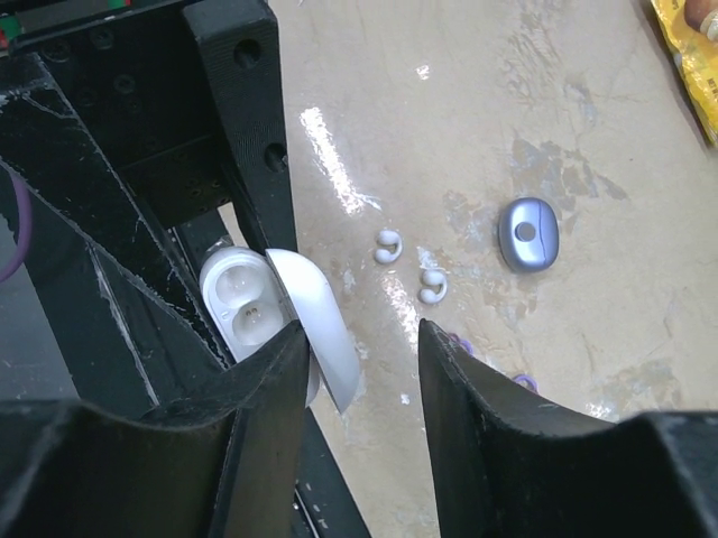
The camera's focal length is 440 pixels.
Question: Can you see a purplish-grey oval case?
Answer: Yes

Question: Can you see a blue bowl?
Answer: No

